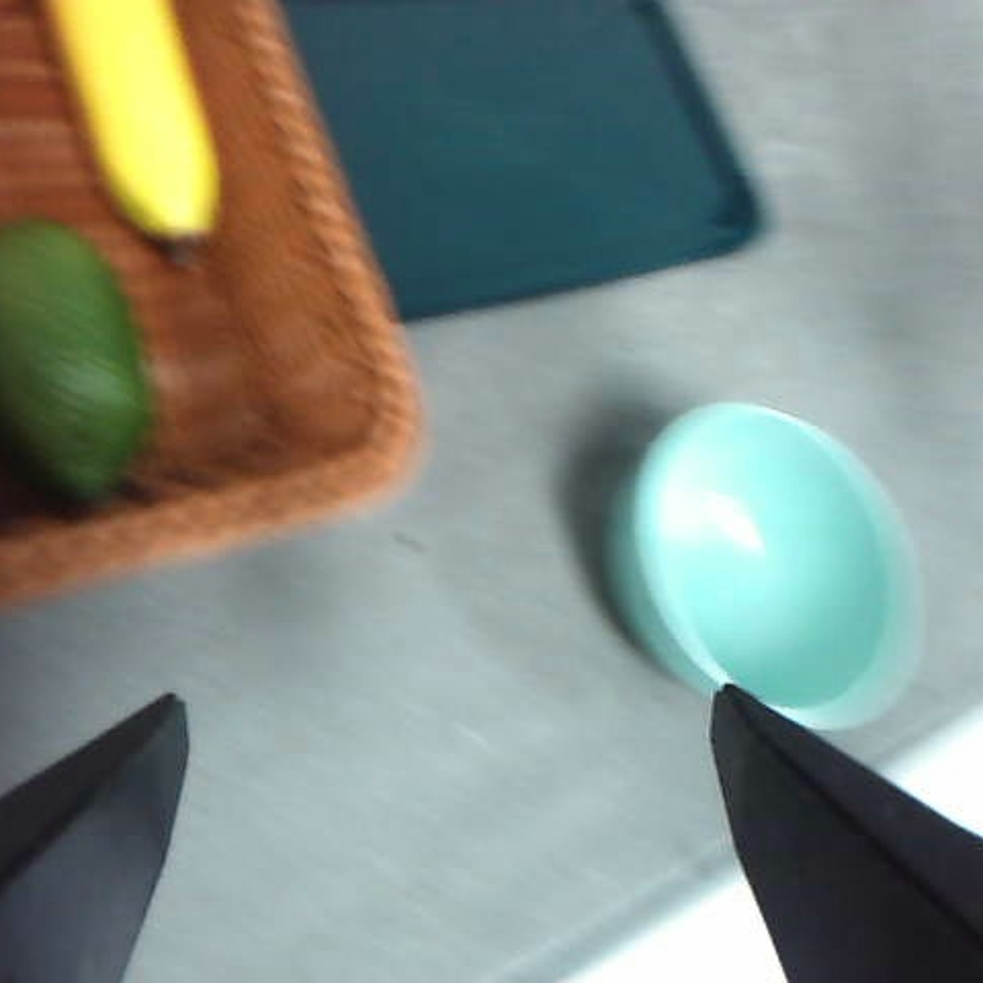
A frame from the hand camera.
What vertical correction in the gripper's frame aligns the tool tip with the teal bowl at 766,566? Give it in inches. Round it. 4 in down
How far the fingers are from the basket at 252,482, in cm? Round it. 18 cm
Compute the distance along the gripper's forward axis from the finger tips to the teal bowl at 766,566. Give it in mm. 266 mm
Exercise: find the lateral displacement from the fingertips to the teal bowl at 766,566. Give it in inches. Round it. 5 in to the right
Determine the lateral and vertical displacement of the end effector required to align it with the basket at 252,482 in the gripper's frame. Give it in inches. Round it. 2 in to the left / 1 in down
